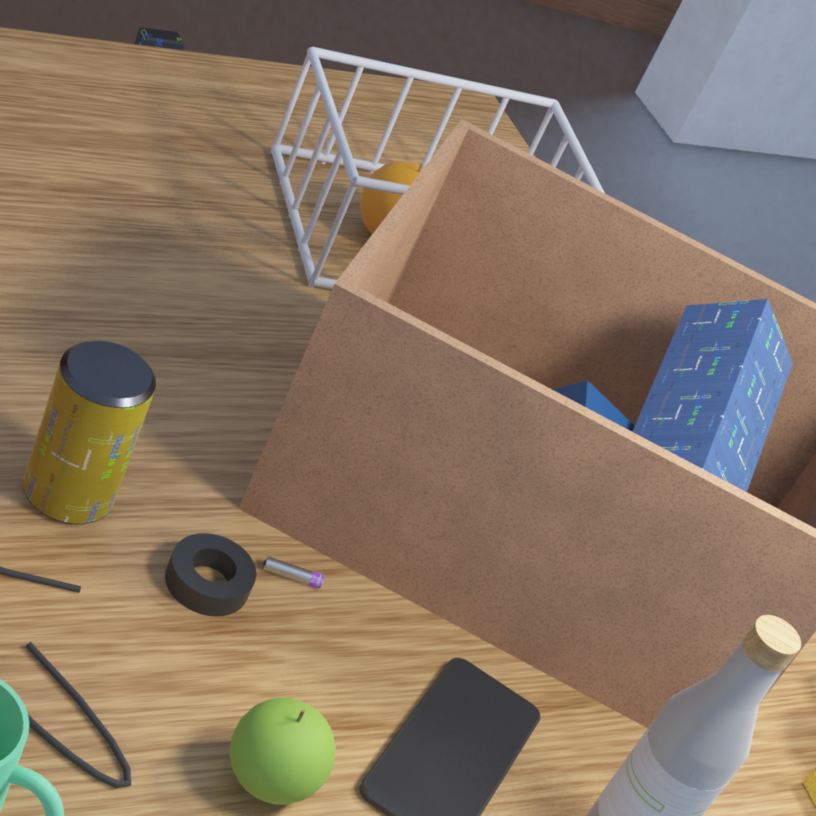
Query: Find the depth of the can at column 88, row 432. Report lengths in cm. Leave out the unit.
Result: 113
Query: How far is the phone at column 452, row 747 located from the can at column 88, row 432? Report lengths in cm. Leave out the unit.
Result: 33
Query: From the viewpoint of this shot, is the phone at column 452, row 747 under 60cm away? Return a boolean.
Result: false
Query: i need the depth for the bottle at column 701, row 732
Report lengths in cm. Leave out the unit.
Result: 103
Query: Camera-to-box at column 719, row 388 range? Report lengths in cm. Leave out the unit.
Result: 123
Query: Now find how far the bottle at column 701, row 732 is from pixel column 338, row 547. Report lengths in cm. Leave out the unit.
Result: 33
